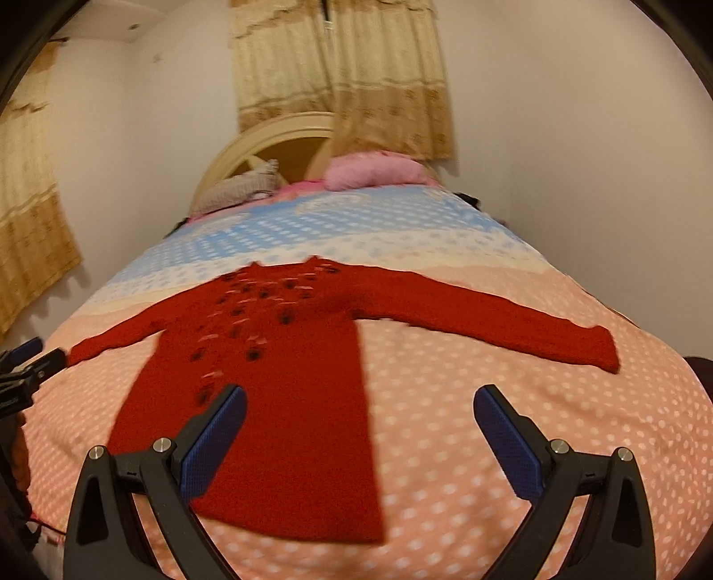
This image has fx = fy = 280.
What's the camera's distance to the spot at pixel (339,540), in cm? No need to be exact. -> Its depth is about 16 centimeters.
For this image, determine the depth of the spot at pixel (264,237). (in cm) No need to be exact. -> Depth: 84 centimeters.
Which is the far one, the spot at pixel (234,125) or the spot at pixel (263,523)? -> The spot at pixel (234,125), by depth.
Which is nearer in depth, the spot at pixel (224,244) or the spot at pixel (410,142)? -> The spot at pixel (224,244) is the nearer one.
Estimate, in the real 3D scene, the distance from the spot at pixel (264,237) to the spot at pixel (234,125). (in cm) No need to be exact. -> 151 centimeters
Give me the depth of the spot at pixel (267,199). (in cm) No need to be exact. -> That's 151 centimeters.
